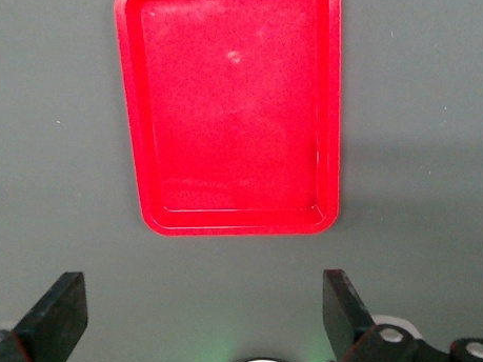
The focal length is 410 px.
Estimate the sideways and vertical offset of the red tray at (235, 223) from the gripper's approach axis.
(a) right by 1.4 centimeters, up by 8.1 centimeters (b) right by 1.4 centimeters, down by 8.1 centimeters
(b)

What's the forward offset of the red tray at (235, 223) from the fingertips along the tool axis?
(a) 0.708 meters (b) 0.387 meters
(b)

